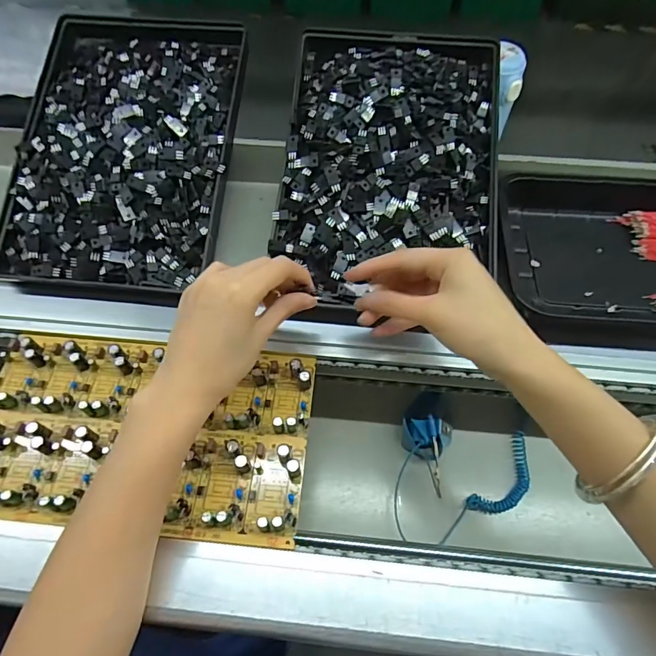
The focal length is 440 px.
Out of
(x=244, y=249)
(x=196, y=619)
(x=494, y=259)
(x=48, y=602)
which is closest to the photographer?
(x=48, y=602)

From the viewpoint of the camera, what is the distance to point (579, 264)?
0.415 m

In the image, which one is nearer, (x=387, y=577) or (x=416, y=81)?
(x=387, y=577)

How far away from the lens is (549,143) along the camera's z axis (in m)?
2.095

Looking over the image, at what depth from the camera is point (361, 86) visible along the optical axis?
15.48 inches

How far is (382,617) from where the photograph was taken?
276 millimetres

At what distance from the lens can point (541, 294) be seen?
401mm

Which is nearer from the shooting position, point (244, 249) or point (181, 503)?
point (181, 503)

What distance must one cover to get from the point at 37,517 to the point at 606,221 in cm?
56.5

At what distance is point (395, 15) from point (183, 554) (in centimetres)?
255.2

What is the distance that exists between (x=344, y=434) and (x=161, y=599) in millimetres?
222

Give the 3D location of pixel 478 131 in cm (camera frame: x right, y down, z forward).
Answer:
(14.4, -18.9, 42.2)

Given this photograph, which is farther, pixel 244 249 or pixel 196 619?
pixel 244 249

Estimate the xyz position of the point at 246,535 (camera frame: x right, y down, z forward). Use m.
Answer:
(-0.058, 0.146, 0.309)

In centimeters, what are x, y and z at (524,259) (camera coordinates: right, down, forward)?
(18.9, -6.6, 42.1)

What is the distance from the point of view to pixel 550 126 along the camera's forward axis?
6.736 ft

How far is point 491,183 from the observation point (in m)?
0.395

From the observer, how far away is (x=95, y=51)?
17.99 inches

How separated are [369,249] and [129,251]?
8.29 inches

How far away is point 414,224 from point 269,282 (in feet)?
0.523

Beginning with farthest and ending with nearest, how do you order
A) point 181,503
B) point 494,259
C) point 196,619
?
point 494,259 → point 181,503 → point 196,619

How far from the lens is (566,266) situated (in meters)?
0.413

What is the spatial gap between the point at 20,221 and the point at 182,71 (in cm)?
21.1
